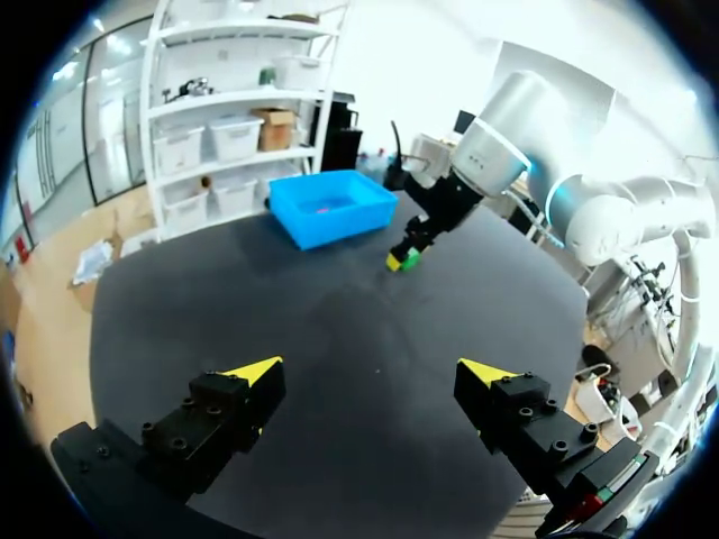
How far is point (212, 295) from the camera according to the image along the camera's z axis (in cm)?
29.1

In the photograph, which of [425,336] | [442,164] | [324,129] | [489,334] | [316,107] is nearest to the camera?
[425,336]

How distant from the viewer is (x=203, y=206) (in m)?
1.17

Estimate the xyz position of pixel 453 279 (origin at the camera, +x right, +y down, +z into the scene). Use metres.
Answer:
(0.164, 0.008, 0.445)

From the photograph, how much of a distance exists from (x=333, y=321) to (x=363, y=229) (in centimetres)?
23.1

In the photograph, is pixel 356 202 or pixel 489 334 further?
pixel 356 202

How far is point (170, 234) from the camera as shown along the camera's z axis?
3.661 ft

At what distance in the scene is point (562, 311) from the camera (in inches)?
18.23

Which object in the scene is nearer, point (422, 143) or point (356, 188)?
point (356, 188)

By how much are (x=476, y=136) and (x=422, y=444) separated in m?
0.38

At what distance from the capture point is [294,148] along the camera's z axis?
135.0cm

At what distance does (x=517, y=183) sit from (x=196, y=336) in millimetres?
2592

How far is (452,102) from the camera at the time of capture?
2.35 meters

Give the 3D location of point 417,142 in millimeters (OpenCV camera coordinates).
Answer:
(582, -1621, 2530)

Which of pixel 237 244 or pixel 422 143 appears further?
pixel 422 143

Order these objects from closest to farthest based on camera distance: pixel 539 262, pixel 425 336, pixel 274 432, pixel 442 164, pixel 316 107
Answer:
pixel 274 432 < pixel 425 336 < pixel 539 262 < pixel 316 107 < pixel 442 164

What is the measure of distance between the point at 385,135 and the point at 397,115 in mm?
273

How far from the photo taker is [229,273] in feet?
1.08

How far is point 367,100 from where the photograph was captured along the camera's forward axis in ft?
6.01

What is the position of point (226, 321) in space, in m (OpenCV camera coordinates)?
(-0.191, 0.063, 0.271)

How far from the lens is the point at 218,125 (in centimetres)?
91.8

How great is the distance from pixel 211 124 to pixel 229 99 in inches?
7.74

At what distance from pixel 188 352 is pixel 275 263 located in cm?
20.3
